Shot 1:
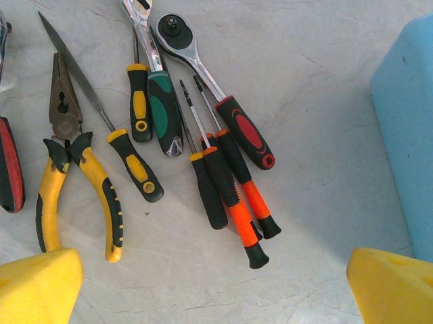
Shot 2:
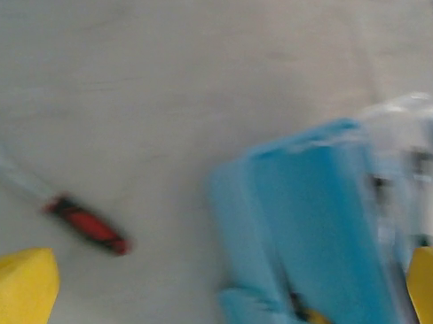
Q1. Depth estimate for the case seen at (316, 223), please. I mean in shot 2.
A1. Approx. 37.1 cm

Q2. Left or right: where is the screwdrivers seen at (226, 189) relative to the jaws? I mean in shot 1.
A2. Right

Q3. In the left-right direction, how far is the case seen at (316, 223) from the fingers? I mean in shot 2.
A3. 9.2 cm right

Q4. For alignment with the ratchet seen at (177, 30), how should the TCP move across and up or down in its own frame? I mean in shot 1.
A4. 2.8 cm left; 7.5 cm up

